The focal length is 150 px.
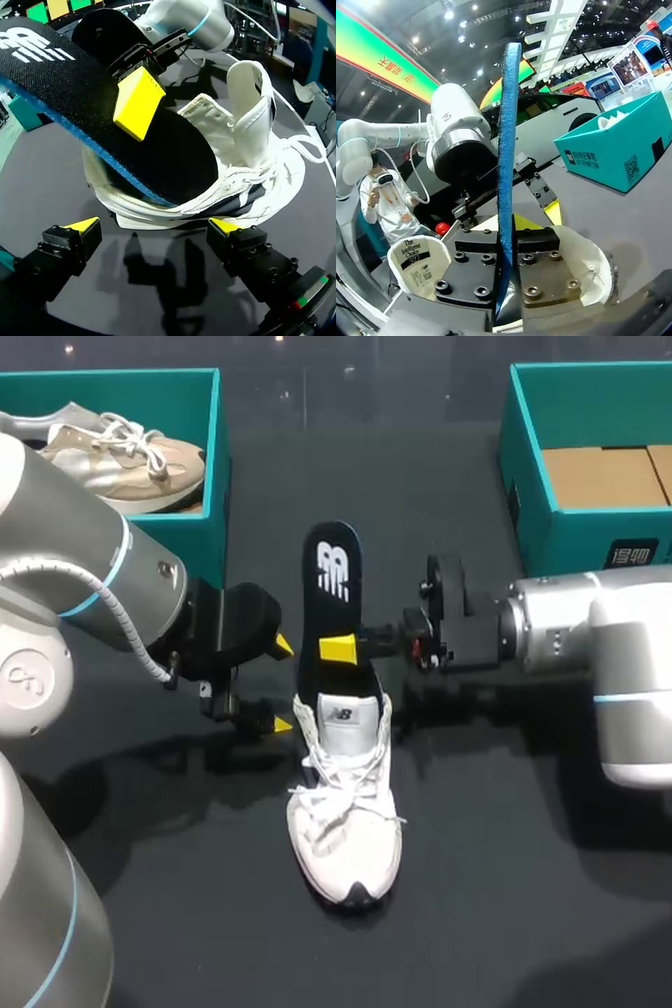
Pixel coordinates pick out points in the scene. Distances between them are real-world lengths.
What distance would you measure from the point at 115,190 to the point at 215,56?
824 mm

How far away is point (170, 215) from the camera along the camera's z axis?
0.361ft

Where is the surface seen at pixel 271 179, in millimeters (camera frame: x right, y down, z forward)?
(111, 12, 130)

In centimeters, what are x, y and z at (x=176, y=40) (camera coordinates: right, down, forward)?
(1.0, -11.7, 9.9)

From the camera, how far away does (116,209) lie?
118 millimetres

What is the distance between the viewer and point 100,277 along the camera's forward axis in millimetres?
140

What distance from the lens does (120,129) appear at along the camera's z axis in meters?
0.067

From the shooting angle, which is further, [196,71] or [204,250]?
[196,71]

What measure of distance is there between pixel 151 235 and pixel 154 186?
12.0 cm

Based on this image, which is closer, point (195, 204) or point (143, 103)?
point (143, 103)

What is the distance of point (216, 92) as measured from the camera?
1.140 feet

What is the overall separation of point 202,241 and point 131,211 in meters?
0.104

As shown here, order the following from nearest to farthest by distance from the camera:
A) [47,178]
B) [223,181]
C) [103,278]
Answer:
1. [223,181]
2. [103,278]
3. [47,178]

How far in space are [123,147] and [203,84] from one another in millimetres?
409

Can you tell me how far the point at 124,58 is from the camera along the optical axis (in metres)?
0.106

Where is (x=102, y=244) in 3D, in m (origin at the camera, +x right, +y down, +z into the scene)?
(-0.087, 0.103, 0.167)

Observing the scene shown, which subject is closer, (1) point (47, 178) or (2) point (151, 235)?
(2) point (151, 235)

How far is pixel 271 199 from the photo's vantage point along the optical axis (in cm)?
13.4

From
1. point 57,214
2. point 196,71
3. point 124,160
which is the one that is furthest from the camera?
point 196,71

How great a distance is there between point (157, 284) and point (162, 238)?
61 mm

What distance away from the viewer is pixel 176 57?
4.67 inches

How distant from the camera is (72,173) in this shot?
23.1 cm

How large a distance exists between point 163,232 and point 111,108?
157 mm
